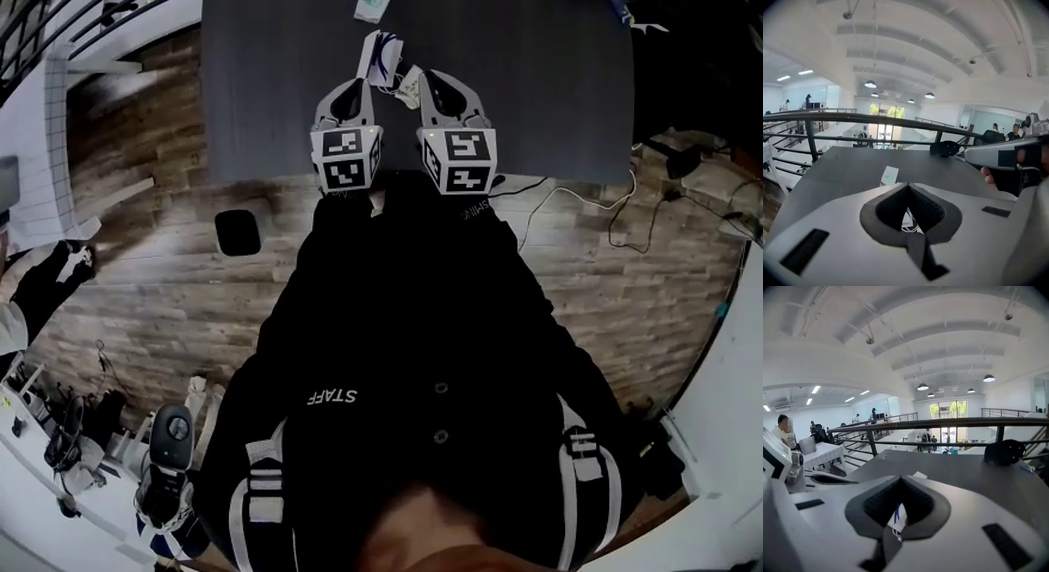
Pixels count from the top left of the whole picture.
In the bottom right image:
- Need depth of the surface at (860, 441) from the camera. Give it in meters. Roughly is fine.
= 1.22
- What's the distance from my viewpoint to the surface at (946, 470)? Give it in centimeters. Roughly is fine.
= 48
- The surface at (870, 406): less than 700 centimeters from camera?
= yes
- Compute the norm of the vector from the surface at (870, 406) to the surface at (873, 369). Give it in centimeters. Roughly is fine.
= 291
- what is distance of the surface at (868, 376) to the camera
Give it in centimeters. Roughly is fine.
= 285
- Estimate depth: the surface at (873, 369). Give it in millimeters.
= 2999
